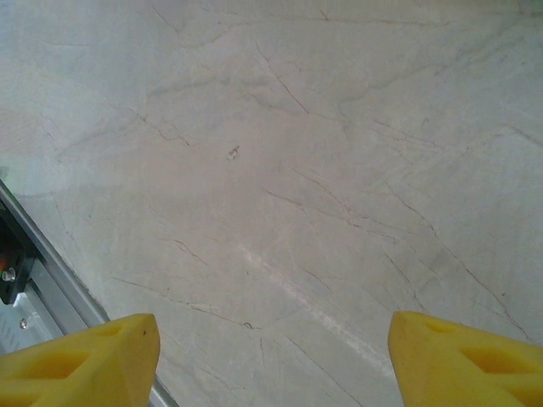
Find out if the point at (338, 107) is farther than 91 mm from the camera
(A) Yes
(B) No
(A)
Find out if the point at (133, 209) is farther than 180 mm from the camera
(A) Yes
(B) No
(A)
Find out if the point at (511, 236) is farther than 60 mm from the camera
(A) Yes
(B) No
(A)
